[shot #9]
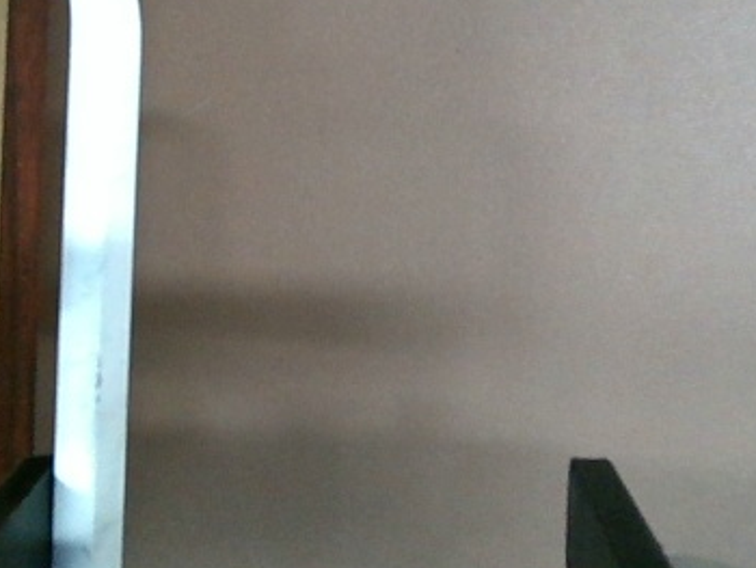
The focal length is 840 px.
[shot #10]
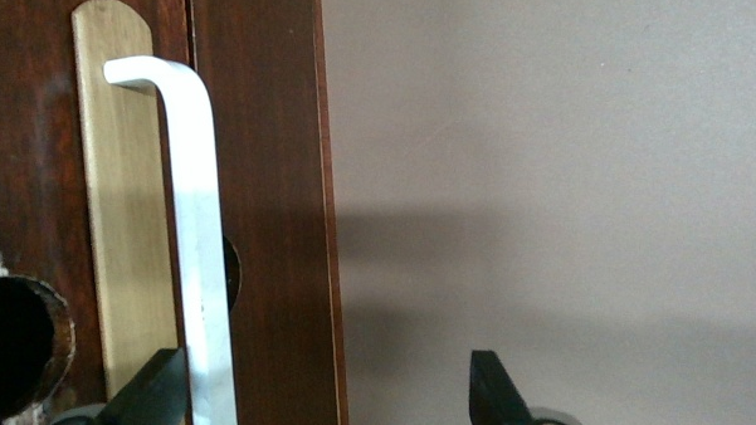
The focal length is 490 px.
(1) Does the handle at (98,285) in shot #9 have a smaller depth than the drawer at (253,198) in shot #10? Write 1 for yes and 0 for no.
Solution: 1
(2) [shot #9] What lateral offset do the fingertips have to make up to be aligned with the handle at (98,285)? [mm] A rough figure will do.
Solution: 33 mm left.
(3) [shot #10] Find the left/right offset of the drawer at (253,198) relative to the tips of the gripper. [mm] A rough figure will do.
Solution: 39 mm left.
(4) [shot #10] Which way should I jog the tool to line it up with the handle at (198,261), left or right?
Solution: Left.
